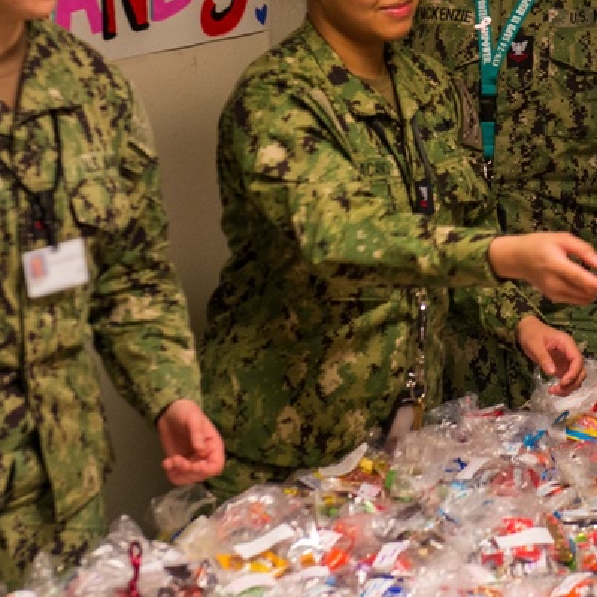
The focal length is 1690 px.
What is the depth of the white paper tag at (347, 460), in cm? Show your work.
Edge pixels: (320, 476), (369, 448)
Actual size ≈ 10.0 cm
Size in pixels = √((369 - 320)² + (476 - 448)²) = 56 px
Depth = focal length × actual size / size in pixels = 1690 × 10.0 / 56 = 301.8 cm
